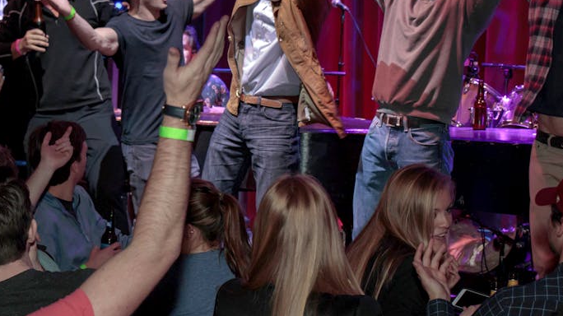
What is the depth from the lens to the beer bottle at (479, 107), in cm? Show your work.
Opposite edges: (481, 79), (478, 130)
Real size parallel to the image plane ≈ 29.2 cm
Size in the image = √((481 − 478)² + (130 − 79)²) = 51 px
Focal length ≈ 1050 px
Distance from the camera = focal length × real size ÷ size in the image = 1050 × 29.2 ÷ 51 = 601.2 cm
